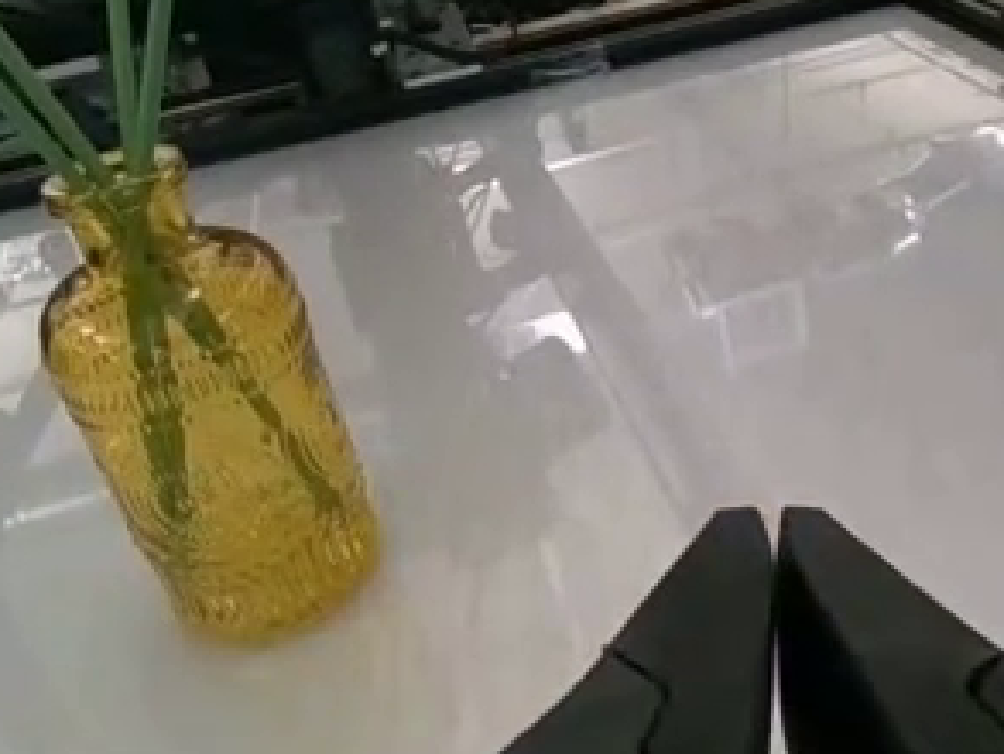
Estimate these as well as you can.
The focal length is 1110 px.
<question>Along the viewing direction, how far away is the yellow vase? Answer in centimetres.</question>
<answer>27.9</answer>
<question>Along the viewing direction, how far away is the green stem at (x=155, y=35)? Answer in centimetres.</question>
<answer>26.0</answer>
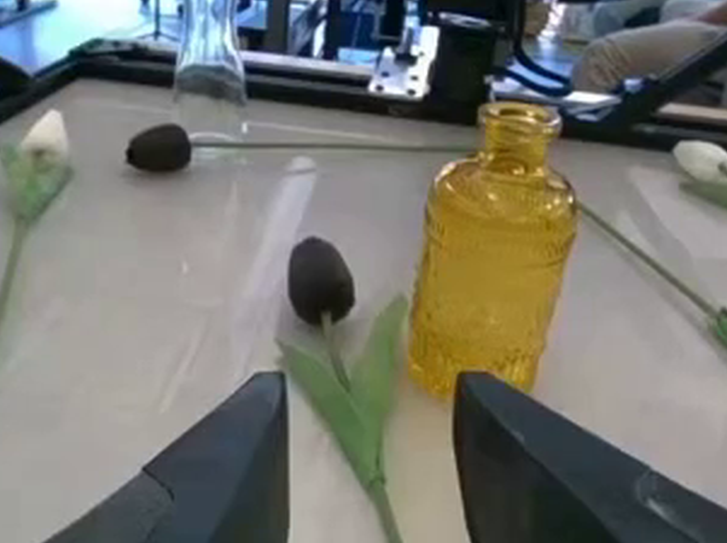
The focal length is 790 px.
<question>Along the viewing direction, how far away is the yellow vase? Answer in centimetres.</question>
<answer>32.4</answer>
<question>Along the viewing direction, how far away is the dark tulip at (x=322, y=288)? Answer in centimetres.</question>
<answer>39.7</answer>
